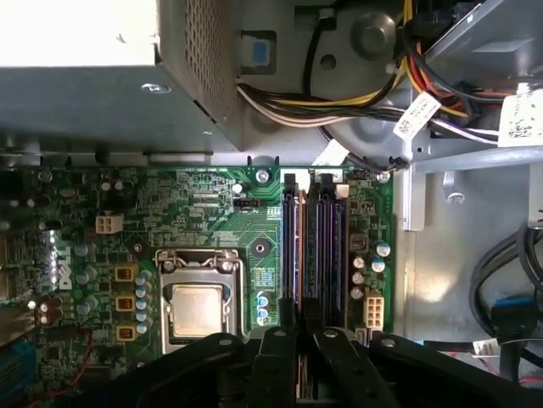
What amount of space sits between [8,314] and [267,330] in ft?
0.582

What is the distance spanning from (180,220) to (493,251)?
19.9cm

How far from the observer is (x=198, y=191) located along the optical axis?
202 millimetres

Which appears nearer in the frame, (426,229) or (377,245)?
(377,245)

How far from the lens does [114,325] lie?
0.208 meters

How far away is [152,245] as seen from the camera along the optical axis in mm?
204

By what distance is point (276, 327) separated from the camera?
12.7 cm

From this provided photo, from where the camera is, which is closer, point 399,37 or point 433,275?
point 399,37

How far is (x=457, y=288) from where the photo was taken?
22.2 centimetres

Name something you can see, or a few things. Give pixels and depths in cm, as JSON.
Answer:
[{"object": "processor socket", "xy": [199, 305], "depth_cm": 20.2}, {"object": "green motherboard", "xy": [212, 212], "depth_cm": 20.3}]

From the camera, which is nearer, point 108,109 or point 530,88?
point 108,109

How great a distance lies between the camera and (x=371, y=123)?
8.28 inches

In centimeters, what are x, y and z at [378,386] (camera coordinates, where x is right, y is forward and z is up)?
(2.6, 8.1, -4.3)

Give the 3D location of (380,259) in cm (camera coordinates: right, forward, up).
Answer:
(6.4, 19.7, -3.0)

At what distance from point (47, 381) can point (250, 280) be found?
14.5 cm

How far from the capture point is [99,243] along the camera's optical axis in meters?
0.204

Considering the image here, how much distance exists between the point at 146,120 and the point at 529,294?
0.834 feet

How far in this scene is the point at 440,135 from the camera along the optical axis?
203 millimetres
